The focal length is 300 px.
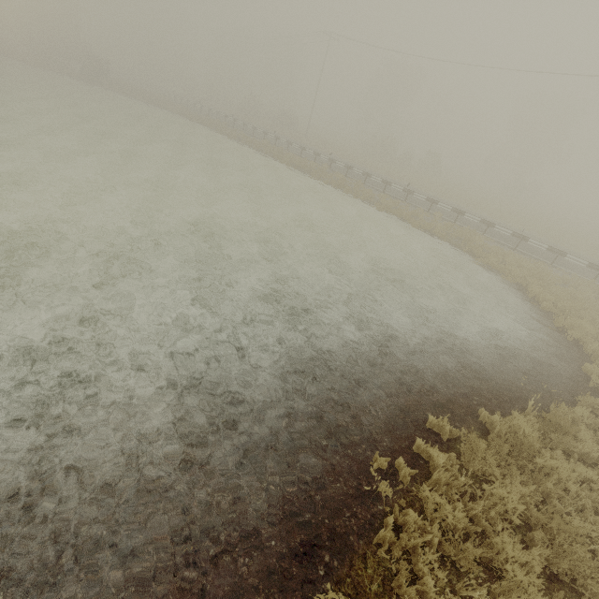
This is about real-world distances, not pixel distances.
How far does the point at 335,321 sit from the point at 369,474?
13.6ft

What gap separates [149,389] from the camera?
5.34 metres

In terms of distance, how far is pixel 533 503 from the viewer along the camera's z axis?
472cm

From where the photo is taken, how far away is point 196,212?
13062 mm

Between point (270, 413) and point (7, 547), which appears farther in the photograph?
point (270, 413)

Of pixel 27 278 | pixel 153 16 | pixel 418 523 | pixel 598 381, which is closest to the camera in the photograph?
pixel 418 523

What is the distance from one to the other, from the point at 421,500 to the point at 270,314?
5.05 metres

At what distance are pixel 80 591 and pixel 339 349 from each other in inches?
223

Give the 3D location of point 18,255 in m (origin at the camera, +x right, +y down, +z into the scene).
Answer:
(-7.41, -1.15, 7.89)

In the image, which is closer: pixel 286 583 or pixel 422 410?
pixel 286 583

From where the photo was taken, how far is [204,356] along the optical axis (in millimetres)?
6281

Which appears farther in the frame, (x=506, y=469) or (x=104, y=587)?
(x=506, y=469)

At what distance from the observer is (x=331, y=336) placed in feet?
25.4

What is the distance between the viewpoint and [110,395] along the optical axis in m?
5.09

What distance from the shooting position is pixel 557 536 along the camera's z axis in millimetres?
4168

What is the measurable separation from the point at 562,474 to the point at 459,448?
1545 millimetres

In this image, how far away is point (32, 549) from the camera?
3.35 m

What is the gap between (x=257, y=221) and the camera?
13906 mm

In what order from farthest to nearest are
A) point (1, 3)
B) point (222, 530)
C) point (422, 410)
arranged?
point (1, 3) > point (422, 410) > point (222, 530)

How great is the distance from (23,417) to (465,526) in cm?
674

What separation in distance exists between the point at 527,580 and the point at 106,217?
45.1 feet

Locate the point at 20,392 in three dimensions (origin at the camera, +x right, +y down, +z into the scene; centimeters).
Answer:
(-450, 150, 483)

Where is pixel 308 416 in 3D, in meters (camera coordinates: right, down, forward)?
(0.16, 2.18, 5.55)
